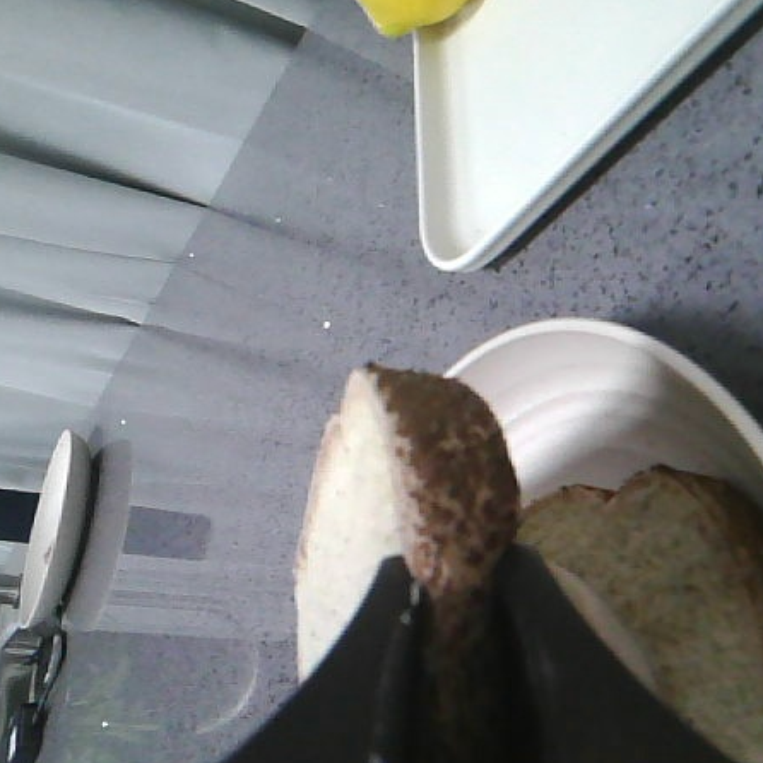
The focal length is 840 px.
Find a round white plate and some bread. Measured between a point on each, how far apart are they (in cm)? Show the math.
Round white plate: pixel (64, 502), depth ≈ 89.2 cm
Bread: pixel (680, 553), depth ≈ 16.1 cm
Gap across the image ≈ 46.0 cm
Depth gap = 89.2 − 16.1 = 73.1 cm
Distance = √(gap across the image² + depth gap²) = √(46.0² + 73.1²) = 86.4 cm
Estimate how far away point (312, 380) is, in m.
0.422
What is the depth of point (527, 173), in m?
0.280
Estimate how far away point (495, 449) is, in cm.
11.6
